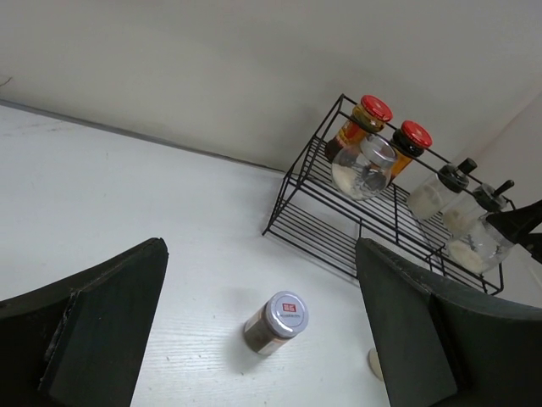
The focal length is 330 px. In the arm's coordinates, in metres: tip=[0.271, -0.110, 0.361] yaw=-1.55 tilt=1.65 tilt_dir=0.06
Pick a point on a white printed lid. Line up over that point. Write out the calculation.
White printed lid: at (286, 313)
Spot straight below the gripper: below the picture
Error right in the picture ≈ 0.151 m
Error up in the picture ≈ 0.118 m
Picture right, in the arm's axes = (cos(yaw), sin(yaw)) = (cos(-1.55), sin(-1.55)) = (0.021, -1.000)
Picture up, in the arm's axes = (-sin(yaw), cos(yaw)) = (1.000, 0.021)
Move = error right × picture right + error up × picture up = 0.151 × (0.021, -1.000) + 0.118 × (1.000, 0.021) = (0.121, -0.149) m
New position = tip + move = (0.271, -0.110) + (0.121, -0.149) = (0.392, -0.259) m
Distance to move = √(0.121² + (-0.149)²) = 0.192 m
Lined up already (within 0.02 m)? 0.192 ≥ 0.02, so no
